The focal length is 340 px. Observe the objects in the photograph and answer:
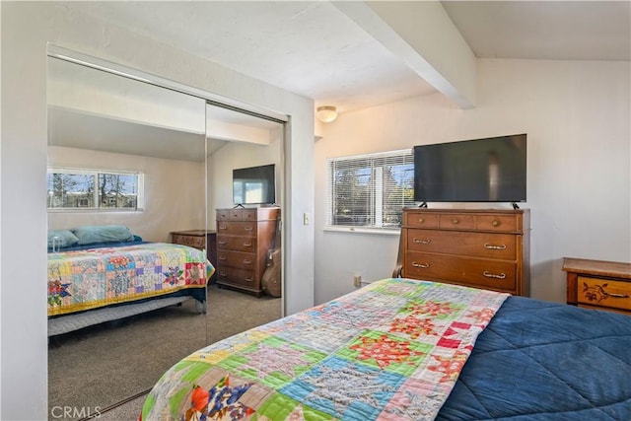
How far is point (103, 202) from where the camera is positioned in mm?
2154

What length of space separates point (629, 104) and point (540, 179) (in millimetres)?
760

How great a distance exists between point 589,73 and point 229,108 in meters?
2.88

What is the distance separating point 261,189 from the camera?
125 inches

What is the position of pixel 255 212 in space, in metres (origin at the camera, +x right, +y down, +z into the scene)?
(-0.56, 0.02, 3.14)

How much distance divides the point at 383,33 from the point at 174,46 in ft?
4.78

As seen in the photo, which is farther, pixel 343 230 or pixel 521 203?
pixel 343 230

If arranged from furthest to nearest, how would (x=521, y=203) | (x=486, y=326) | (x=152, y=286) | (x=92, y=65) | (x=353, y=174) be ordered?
1. (x=353, y=174)
2. (x=521, y=203)
3. (x=152, y=286)
4. (x=92, y=65)
5. (x=486, y=326)

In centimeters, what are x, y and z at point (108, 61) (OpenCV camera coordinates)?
(-124, -89, 202)

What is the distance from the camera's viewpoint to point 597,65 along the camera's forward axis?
259 centimetres

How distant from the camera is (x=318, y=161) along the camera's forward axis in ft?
14.4

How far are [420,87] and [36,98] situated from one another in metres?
2.97

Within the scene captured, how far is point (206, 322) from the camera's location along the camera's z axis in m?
2.73

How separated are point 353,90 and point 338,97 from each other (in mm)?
233

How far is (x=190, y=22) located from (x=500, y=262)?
2.74 meters

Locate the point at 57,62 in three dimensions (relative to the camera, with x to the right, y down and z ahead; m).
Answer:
(-1.40, -0.81, 1.83)

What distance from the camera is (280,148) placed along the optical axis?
3328 millimetres

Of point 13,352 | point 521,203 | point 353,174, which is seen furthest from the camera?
point 353,174

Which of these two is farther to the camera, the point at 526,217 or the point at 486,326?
the point at 526,217

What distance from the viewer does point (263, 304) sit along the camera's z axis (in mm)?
3223

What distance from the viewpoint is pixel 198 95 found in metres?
2.56

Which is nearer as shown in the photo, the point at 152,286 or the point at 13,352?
the point at 13,352

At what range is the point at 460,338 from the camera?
1.21 meters
